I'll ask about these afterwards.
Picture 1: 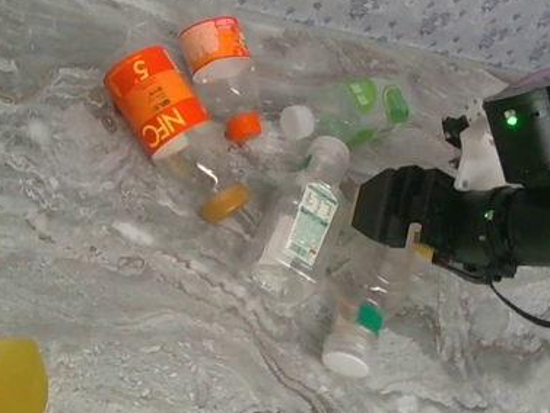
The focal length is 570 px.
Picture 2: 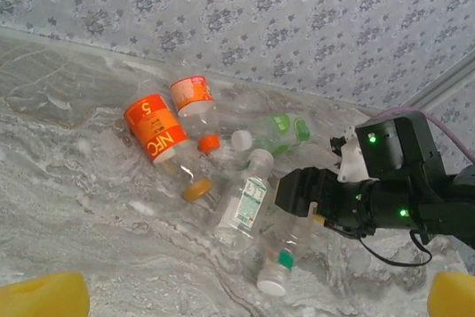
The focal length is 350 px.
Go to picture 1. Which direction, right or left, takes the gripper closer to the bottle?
Left.
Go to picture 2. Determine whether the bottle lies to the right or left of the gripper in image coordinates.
Left.
